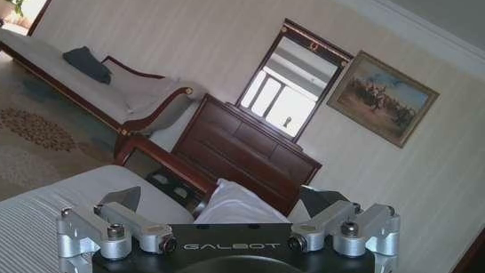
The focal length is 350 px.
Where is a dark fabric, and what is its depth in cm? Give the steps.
Location: (79, 57)
Edge pixels: (71, 51), (110, 77)
Size in pixels = sqrt((110 - 71)^2 + (77 - 51)^2) = 47 px
True size: about 44.1 cm
Distance from the camera = focal length * true size / size in pixels = 350 * 44.1 / 47 = 328.4 cm
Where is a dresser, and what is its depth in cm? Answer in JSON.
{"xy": [227, 144], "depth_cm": 300.6}
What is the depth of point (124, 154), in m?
1.58
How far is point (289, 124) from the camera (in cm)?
335.2
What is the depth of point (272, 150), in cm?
294.9
